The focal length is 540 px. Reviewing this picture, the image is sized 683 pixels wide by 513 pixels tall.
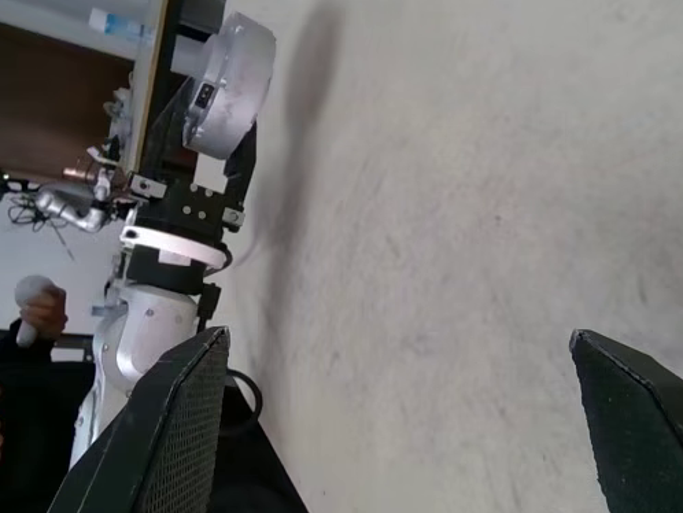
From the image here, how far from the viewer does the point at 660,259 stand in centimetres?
13.5

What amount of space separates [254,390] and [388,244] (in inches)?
6.40

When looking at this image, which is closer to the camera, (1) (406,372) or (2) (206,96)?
(1) (406,372)

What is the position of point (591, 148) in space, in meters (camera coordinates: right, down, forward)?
(0.073, -0.031, 0.157)

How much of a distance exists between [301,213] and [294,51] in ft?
0.420

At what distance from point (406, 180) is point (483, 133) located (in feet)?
0.167

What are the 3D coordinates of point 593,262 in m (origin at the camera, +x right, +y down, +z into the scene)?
(0.071, 0.002, 0.152)

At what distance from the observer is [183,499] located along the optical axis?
74 millimetres

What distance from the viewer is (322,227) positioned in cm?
31.3

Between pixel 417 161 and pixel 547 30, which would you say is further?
pixel 417 161

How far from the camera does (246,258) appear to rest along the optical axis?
420mm

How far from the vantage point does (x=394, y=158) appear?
0.258 meters

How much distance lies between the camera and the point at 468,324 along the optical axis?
19.3cm

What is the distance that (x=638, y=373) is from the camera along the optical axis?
0.081 meters

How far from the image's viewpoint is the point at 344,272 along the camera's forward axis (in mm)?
283

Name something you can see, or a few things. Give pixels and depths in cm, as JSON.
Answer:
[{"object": "housing", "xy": [229, 67], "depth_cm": 32.1}]

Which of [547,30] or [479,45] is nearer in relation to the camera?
[547,30]

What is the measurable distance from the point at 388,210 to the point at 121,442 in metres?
0.198
